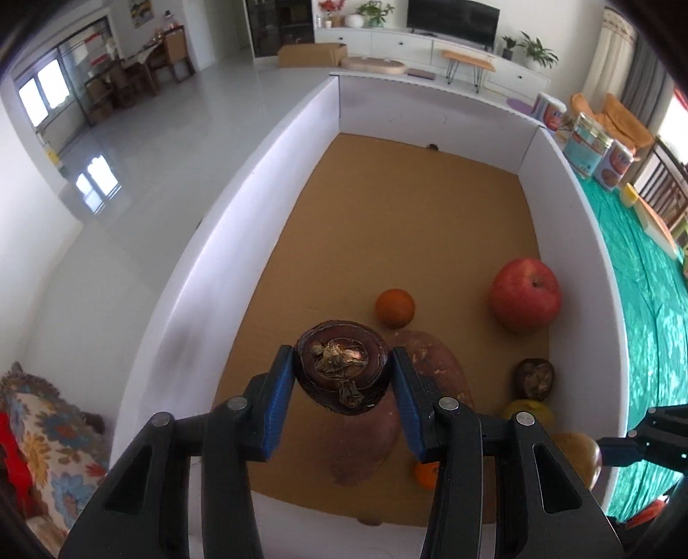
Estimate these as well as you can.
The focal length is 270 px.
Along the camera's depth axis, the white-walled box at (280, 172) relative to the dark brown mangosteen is farther.
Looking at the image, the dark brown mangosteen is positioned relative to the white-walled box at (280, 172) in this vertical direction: down.
